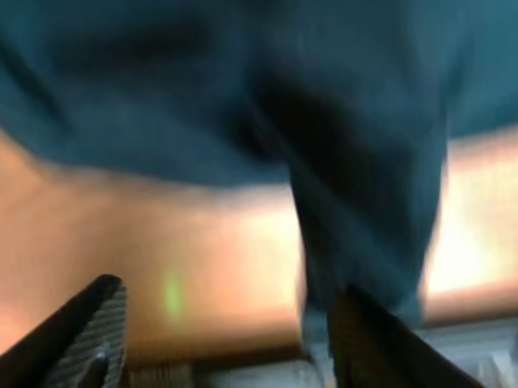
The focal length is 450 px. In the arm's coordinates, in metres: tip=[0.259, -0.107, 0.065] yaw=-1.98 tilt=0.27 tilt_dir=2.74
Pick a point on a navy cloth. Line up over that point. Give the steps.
Navy cloth: pixel (212, 36)
Going straight down, the gripper lands at: (229, 83)
Offset right in the image: about -0.005 m
Offset up in the image: about 0.019 m
Image right, in the arm's axes = (cos(yaw), sin(yaw)) = (cos(-1.98), sin(-1.98)) = (-0.398, -0.917)
Image up, in the arm's axes = (-sin(yaw), cos(yaw)) = (0.917, -0.398)
Move = offset right * image right + offset up * image up = -0.005 * (-0.398, -0.917) + 0.019 * (0.917, -0.398) = (0.019, -0.003) m
Goal = tip + move = (0.259, -0.107) + (0.019, -0.003) = (0.278, -0.110) m
Length of the move = sqrt(0.019^2 + (-0.003)^2) = 0.019 m
Lined up before moving (within 0.02 m)? 0.019 < 0.02, so yes
